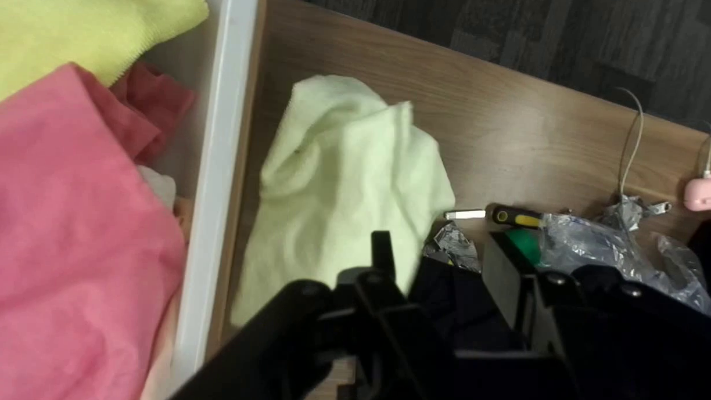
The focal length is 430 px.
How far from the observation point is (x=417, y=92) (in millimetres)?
564

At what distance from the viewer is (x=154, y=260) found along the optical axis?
20.6 cm

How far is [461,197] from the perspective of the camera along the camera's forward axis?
0.613 m

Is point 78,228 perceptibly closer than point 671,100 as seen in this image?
Yes

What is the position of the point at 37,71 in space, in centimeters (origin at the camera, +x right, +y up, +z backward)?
(-15.7, 6.4, -21.4)

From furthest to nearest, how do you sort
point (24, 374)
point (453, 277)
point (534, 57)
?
point (534, 57) → point (453, 277) → point (24, 374)

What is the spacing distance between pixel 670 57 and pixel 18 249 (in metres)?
1.906

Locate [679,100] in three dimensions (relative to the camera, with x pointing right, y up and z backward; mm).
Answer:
(1191, 365, -1547)

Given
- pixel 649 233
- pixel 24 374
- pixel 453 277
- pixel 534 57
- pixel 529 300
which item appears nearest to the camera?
pixel 529 300

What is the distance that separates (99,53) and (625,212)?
66.2 cm

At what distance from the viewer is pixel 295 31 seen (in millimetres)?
516

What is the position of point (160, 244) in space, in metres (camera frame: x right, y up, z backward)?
(-0.095, -0.021, -0.209)

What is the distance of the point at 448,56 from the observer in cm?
56.1

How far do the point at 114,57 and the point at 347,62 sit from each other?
0.358 m

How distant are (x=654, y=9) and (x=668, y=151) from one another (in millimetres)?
1163

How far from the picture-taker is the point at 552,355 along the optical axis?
94 mm

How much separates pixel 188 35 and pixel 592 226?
56.6 centimetres

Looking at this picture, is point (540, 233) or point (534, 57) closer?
point (540, 233)

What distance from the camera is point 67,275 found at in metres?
0.198

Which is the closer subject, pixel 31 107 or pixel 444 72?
pixel 31 107

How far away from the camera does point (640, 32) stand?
146.7cm

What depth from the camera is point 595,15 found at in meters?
1.427

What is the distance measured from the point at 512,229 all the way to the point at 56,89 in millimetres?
573
